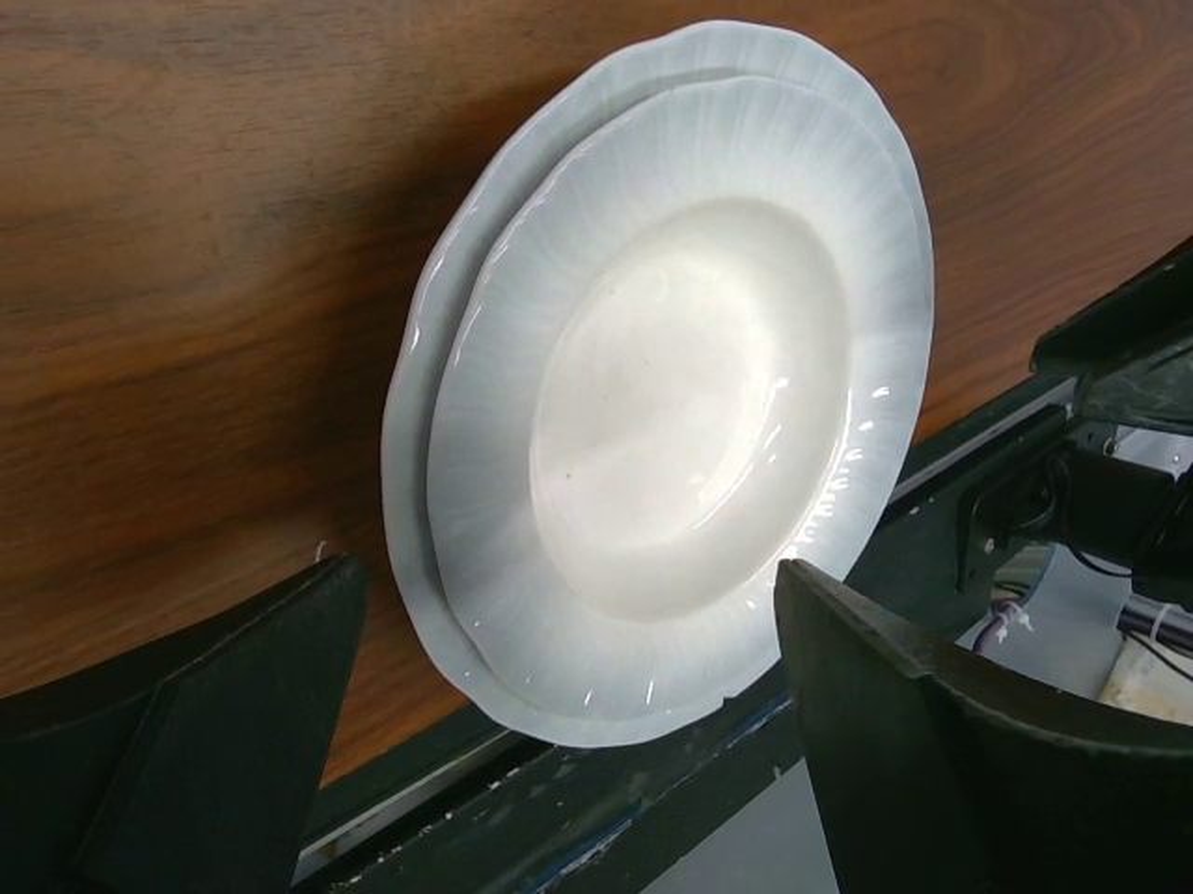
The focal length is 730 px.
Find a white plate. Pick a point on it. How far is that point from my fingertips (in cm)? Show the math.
Where the fingertips would meet: at (568, 573), depth ≈ 14.8 cm
White plate: at (681, 390), depth ≈ 22.7 cm
Forward = object depth - fingertip depth = 22.7 - 14.8 = 7.9 cm
Right of the fingertips ≈ 3.1 cm
Down from the fingertips ≈ -4.4 cm
Straight-line distance = √(forward² + right² + down²) = √(7.9² + 3.1² + (-4.4)²) = 9.6 cm
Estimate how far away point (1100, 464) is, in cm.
43.5
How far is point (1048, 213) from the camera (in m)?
0.382
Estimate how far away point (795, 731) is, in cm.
36.9
